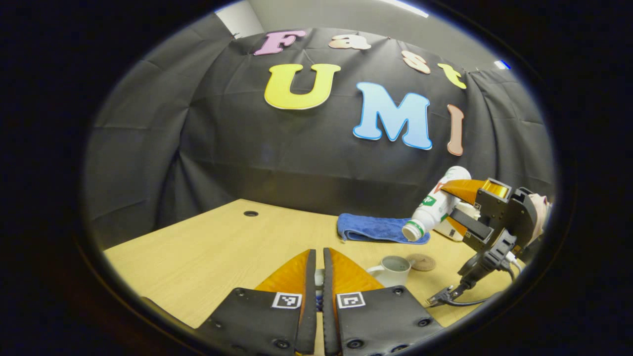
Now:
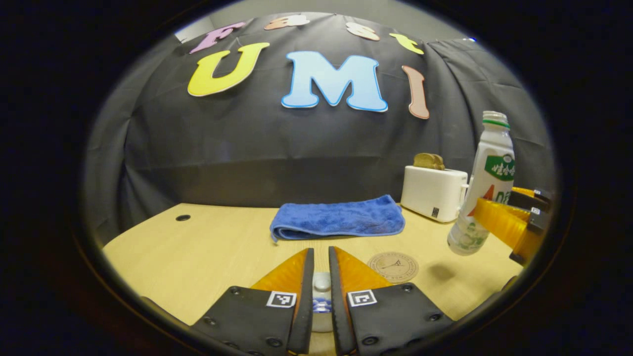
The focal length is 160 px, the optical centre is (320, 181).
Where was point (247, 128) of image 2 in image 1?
[322, 148]
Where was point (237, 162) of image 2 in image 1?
[309, 174]
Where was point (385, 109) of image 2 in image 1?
[430, 147]
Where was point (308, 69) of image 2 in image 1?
[375, 103]
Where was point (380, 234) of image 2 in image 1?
[413, 242]
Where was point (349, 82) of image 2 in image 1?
[406, 121]
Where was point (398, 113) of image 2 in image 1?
[438, 150]
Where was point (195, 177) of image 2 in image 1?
[264, 179]
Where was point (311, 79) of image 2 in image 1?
[377, 113]
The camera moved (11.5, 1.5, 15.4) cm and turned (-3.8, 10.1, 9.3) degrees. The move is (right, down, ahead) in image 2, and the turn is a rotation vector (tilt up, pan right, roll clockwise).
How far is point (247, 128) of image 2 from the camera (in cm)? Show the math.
In image 1: (322, 148)
Lens distortion: too large to triangulate
Depth ≈ 47.8 cm
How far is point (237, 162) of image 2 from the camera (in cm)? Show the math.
In image 1: (309, 174)
Lens distortion: too large to triangulate
Depth ≈ 49.9 cm
